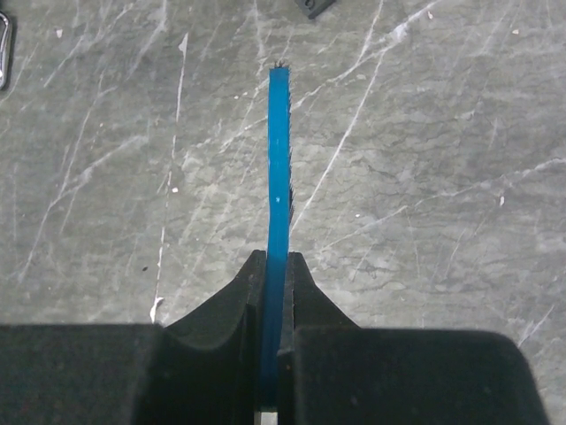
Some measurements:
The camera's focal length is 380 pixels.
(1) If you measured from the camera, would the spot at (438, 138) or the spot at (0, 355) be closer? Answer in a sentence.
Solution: The spot at (0, 355) is closest.
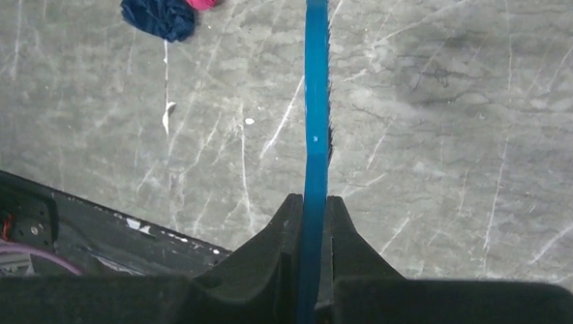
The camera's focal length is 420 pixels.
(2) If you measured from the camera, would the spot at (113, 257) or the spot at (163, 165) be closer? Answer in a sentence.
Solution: The spot at (163, 165) is closest.
